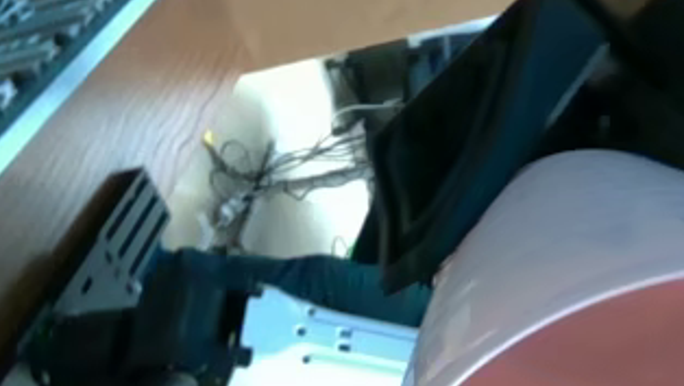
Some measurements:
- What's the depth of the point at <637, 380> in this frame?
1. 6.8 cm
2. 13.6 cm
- 2
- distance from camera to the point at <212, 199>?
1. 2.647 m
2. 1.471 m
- 1
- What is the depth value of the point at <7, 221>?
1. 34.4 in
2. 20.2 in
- 2
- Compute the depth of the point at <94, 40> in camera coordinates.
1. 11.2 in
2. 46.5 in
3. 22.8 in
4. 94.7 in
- 3
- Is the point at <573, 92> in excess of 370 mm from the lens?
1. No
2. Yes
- 1
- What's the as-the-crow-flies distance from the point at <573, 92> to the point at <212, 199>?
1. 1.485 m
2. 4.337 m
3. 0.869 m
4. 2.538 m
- 4
